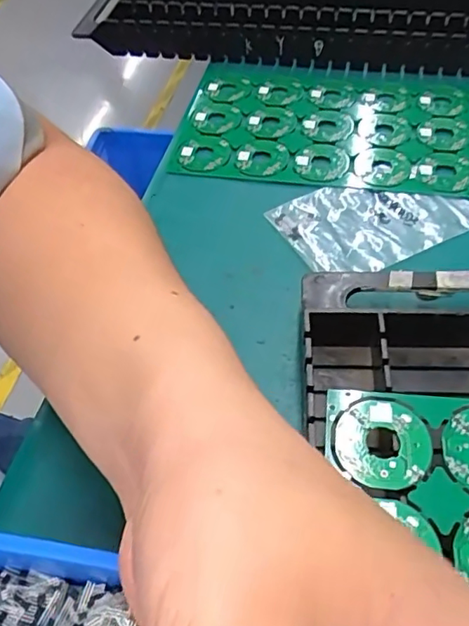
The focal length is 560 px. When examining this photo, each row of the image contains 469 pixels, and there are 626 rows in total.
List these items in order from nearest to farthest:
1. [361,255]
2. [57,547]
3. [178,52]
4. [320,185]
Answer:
[57,547]
[361,255]
[320,185]
[178,52]

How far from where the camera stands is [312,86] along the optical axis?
1.520ft

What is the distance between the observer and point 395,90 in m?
0.448

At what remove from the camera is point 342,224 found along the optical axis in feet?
1.184

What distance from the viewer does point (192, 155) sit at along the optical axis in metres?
0.416

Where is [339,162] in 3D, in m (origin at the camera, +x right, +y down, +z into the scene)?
(0.075, -0.107, 0.396)

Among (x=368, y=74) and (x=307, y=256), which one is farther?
(x=368, y=74)

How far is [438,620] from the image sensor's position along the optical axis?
10.8 cm

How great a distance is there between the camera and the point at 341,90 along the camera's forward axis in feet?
1.479

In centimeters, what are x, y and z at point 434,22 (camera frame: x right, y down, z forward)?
(16.5, -23.9, 45.3)

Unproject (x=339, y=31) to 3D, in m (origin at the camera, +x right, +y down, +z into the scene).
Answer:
(0.087, -0.232, 0.456)

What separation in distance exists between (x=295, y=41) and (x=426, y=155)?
0.563 ft

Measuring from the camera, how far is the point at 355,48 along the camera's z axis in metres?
0.458

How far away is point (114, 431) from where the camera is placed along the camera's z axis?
0.172 metres

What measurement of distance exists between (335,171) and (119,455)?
0.283 m

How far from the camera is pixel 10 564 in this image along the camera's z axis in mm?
235

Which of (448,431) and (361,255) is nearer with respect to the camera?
(448,431)

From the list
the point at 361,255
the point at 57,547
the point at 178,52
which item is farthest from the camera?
the point at 178,52

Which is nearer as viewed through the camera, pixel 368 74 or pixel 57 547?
pixel 57 547

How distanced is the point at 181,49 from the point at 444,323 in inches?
13.90

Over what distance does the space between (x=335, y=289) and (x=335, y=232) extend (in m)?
0.062

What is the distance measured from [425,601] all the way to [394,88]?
1.394ft
